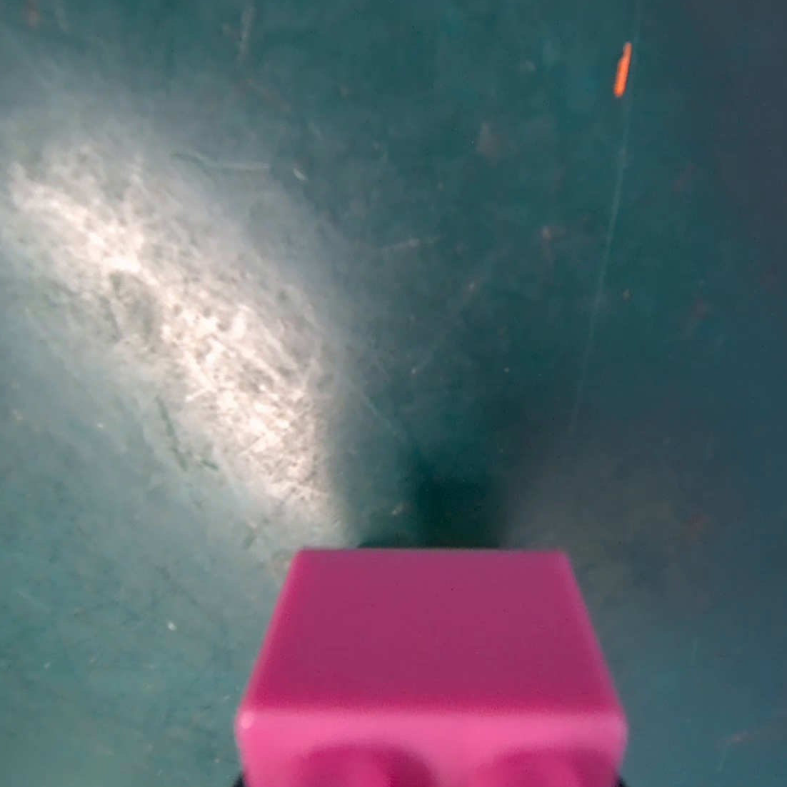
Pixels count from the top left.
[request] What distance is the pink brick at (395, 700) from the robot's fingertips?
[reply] Around 0.044 m
